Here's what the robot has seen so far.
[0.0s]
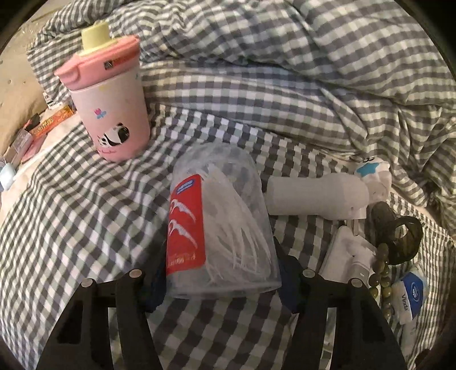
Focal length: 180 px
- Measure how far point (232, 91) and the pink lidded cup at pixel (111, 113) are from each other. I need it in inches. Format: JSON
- {"value_in": 5.2}
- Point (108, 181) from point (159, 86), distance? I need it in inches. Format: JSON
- {"value_in": 5.4}
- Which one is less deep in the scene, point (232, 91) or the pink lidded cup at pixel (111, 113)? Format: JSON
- {"value": "pink lidded cup at pixel (111, 113)"}
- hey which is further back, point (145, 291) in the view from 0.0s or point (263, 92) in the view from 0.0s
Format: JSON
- {"value": "point (263, 92) in the view from 0.0s"}
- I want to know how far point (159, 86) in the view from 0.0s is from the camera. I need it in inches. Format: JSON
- {"value_in": 7.4}
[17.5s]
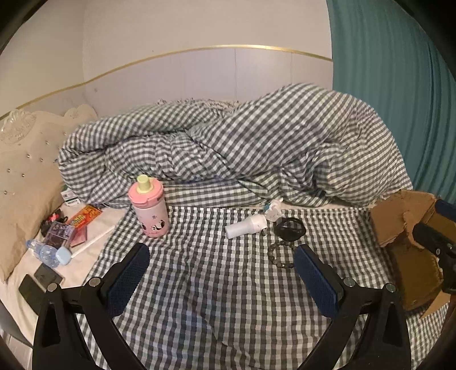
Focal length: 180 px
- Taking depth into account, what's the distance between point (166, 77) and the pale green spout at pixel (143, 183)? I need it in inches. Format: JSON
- {"value_in": 42.7}
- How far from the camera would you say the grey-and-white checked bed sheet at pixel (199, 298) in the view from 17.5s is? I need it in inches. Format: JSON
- {"value_in": 11.2}
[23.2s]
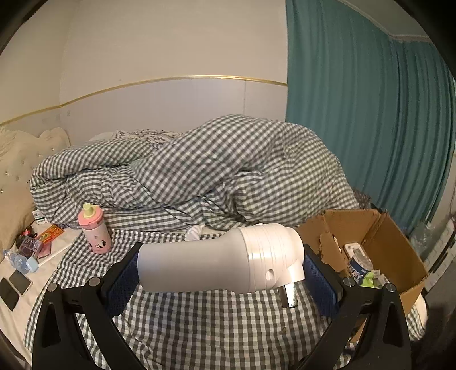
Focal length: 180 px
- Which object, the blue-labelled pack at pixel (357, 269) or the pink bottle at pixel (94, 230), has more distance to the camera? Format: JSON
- {"value": "pink bottle"}
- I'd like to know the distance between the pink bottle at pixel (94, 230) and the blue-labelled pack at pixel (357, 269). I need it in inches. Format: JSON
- {"value_in": 25.7}
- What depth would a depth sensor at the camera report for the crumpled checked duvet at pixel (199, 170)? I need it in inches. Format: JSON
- {"value_in": 18.5}
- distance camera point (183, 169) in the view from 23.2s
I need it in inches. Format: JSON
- {"value_in": 18.2}
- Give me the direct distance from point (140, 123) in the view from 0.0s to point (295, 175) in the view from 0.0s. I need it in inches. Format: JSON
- {"value_in": 6.9}
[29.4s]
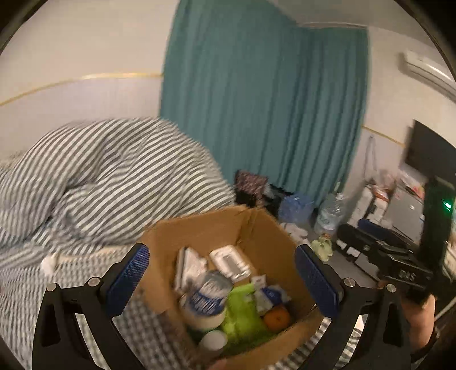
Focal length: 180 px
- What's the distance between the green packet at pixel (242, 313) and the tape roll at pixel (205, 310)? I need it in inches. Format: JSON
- {"value_in": 3.3}
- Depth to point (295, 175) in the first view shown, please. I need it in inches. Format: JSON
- {"value_in": 6.5}
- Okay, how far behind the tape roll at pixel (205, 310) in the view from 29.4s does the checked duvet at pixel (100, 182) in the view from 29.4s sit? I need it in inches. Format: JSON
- {"value_in": 4.9}
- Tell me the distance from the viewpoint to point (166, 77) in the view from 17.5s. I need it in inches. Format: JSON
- {"value_in": 39.9}
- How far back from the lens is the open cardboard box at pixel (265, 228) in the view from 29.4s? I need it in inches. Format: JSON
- {"value_in": 15.4}
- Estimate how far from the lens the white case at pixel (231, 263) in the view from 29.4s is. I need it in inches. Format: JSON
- {"value_in": 16.1}
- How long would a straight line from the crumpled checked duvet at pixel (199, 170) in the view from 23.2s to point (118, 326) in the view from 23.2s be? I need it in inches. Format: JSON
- {"value_in": 17.3}
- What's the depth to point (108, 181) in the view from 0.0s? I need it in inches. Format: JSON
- {"value_in": 6.2}
